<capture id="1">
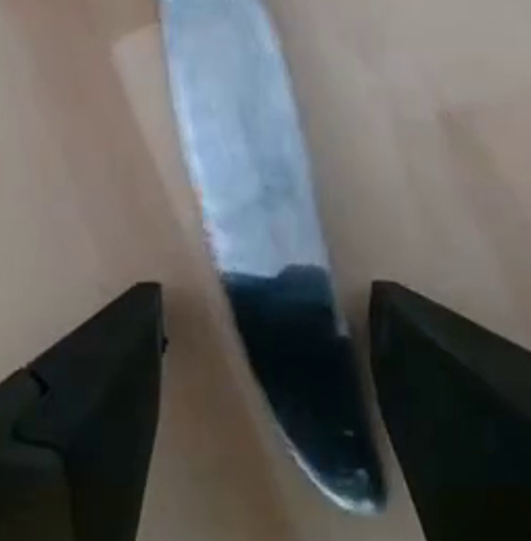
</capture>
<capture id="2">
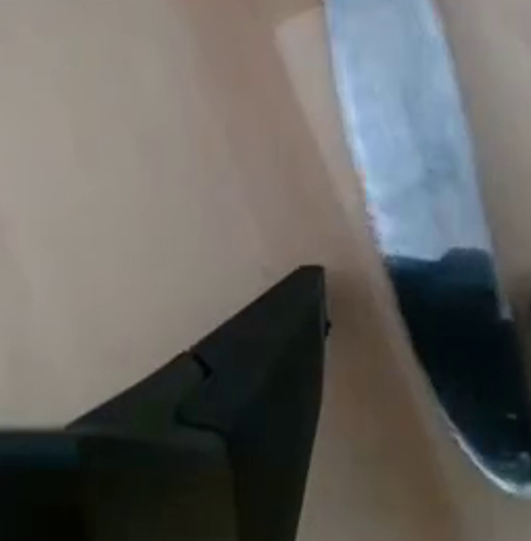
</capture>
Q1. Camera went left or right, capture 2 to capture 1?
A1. right

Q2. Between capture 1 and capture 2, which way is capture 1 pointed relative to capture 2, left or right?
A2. right

